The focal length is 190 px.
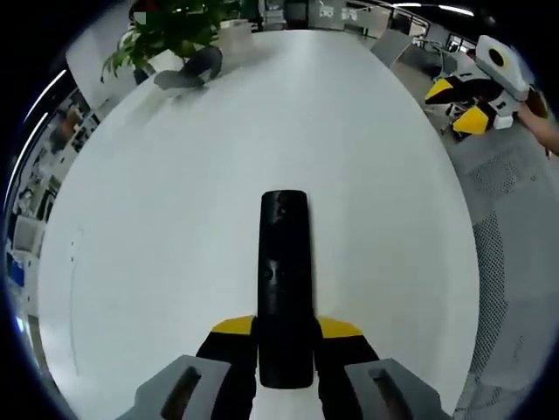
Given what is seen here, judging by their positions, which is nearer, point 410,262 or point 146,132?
point 410,262

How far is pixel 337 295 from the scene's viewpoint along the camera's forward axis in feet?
0.419

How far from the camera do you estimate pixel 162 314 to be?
0.123 meters

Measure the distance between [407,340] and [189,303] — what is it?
18.5cm

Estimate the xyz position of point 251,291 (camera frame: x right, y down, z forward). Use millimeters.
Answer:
(-29, 50, 132)

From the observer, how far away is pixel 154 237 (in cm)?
15.3

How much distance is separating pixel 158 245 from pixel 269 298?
127mm

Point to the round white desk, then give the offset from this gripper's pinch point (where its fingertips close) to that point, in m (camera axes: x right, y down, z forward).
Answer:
(157, 228), offset (-0.134, -0.046, 0.032)

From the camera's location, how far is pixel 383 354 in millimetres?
105

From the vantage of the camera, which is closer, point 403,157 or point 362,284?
point 362,284

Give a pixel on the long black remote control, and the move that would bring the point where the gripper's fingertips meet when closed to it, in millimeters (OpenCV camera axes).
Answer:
[285,284], offset (0, -14, -14)

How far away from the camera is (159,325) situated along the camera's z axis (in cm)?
11.9

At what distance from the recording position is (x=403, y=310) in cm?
11.8

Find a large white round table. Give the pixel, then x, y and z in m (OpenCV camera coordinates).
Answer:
[175,228], at (-0.111, 0.004, 0.155)

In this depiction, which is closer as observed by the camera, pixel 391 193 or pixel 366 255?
pixel 366 255

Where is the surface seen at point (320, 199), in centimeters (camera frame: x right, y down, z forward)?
(2.7, -2.3, 16.0)

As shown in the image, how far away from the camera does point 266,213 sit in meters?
0.130

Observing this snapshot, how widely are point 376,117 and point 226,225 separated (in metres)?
0.241

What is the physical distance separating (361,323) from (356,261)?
4.9cm

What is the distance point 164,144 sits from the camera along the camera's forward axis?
0.691 feet
